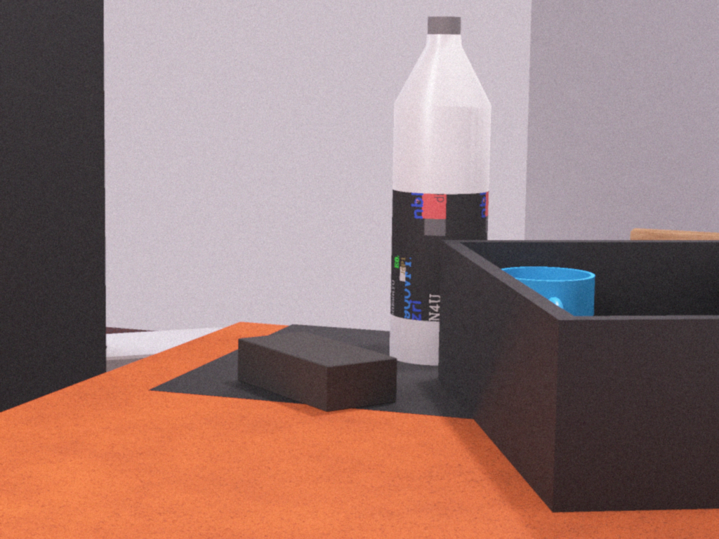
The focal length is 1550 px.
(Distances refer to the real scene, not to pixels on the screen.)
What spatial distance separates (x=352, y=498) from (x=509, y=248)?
0.405 metres

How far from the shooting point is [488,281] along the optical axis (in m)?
1.139

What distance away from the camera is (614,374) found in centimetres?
94.6

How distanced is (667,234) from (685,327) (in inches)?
74.38

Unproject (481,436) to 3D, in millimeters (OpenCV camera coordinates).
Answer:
(90, 123, 1143)

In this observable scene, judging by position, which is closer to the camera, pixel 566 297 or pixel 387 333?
pixel 566 297

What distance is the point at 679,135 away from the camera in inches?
214.72

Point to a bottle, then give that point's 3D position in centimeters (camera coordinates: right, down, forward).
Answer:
[434, 183], at (6.7, -7.6, 137.7)

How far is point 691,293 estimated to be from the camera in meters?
1.351

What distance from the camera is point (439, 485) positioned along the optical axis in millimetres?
1011

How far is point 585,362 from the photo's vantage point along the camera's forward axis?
94.3cm

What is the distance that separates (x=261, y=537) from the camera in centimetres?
89.8

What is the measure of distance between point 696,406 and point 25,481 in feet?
1.408

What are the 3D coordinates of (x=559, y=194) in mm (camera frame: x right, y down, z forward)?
(800, -301, 6198)

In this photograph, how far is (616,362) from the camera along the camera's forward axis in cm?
94.5

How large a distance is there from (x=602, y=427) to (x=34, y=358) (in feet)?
2.494

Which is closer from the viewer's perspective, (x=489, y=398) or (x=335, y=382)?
(x=489, y=398)

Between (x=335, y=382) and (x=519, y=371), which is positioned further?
(x=335, y=382)
